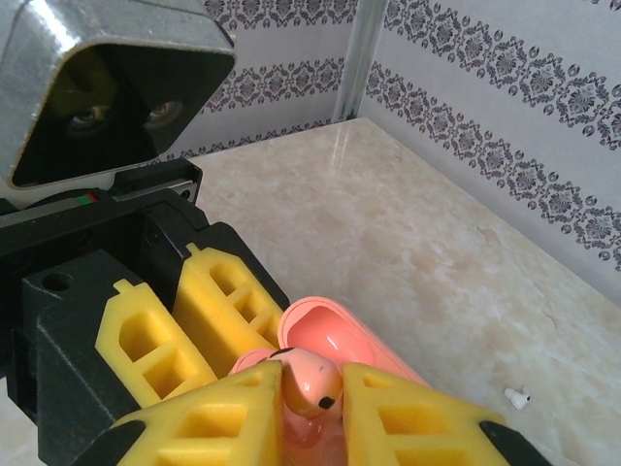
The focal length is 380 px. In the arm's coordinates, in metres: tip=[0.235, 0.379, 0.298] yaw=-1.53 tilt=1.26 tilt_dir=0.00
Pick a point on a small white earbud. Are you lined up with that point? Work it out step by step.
Small white earbud: at (518, 398)
Where the gripper would land if lowered vertically: (313, 381)
Offset right in the image ~ 0.260 m
Offset up in the image ~ 0.127 m, after correcting for the viewing angle (in raw pixels, the point is below the landing spot)
Image right, in the arm's axes = (cos(yaw), sin(yaw)) = (cos(-1.53), sin(-1.53)) = (0.041, -0.999)
Image up, in the arm's axes = (-sin(yaw), cos(yaw)) = (0.999, 0.041)
Move = offset right * image right + offset up * image up = 0.260 * (0.041, -0.999) + 0.127 * (0.999, 0.041) = (0.138, -0.255) m
Target = tip + move = (0.235, 0.379) + (0.138, -0.255) = (0.373, 0.124) m
Length of the move = sqrt(0.138**2 + (-0.255)**2) = 0.290 m
Lined up (within 0.02 m)? 0.290 >= 0.02, so no
